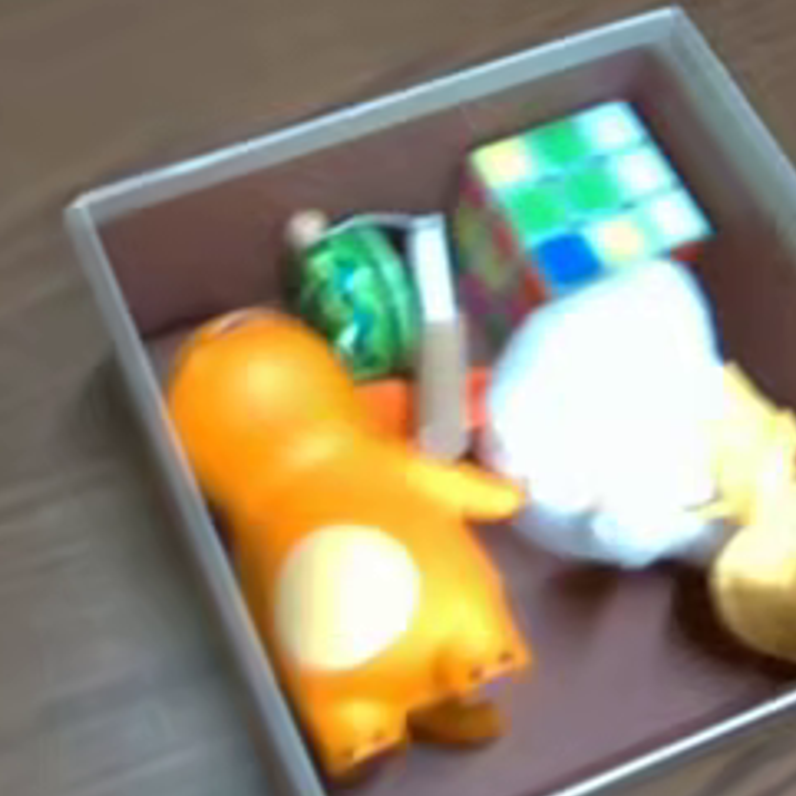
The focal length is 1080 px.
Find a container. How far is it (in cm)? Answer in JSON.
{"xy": [639, 688], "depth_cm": 33.8}
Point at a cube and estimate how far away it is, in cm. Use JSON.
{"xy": [573, 206], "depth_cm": 33.8}
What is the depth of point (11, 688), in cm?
33.8
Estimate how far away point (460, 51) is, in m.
0.428
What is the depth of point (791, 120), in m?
0.417
